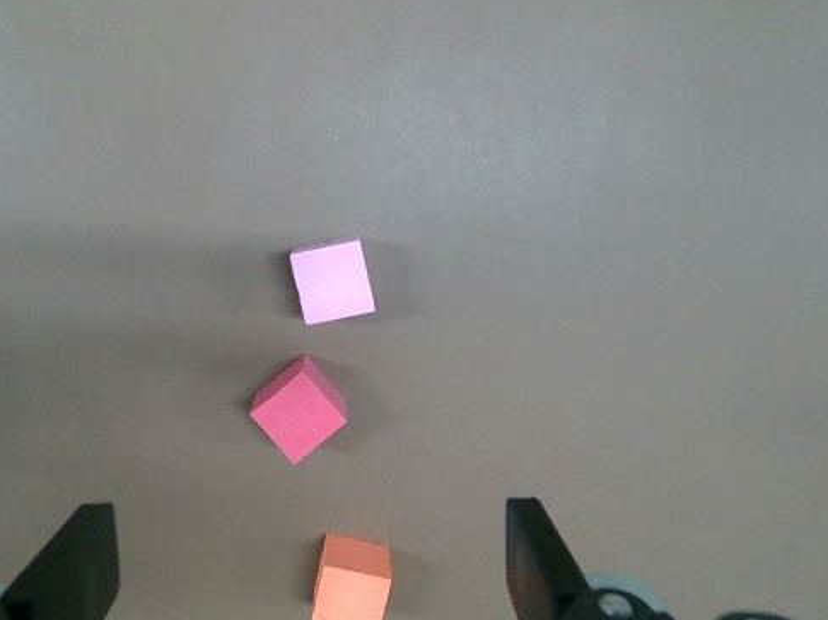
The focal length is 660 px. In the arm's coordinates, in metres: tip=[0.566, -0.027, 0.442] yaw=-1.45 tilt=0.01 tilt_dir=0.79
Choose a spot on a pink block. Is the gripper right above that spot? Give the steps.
Pink block: at (328, 272)
Spot straight below the gripper: (341, 288)
Error right in the picture ~ -0.010 m
Error up in the picture ~ 0.013 m
Picture right, in the arm's axes = (cos(yaw), sin(yaw)) = (cos(-1.45), sin(-1.45)) = (0.121, -0.993)
Picture up, in the arm's axes = (-sin(yaw), cos(yaw)) = (0.993, 0.121)
Move = error right * picture right + error up * picture up = -0.010 * (0.121, -0.993) + 0.013 * (0.993, 0.121) = (0.012, 0.012) m
Goal = tip + move = (0.566, -0.027) + (0.012, 0.012) = (0.578, -0.015) m
Distance to move = sqrt(0.012**2 + 0.012**2) = 0.017 m
Lined up (within 0.02 m)? 0.017 < 0.02, so yes
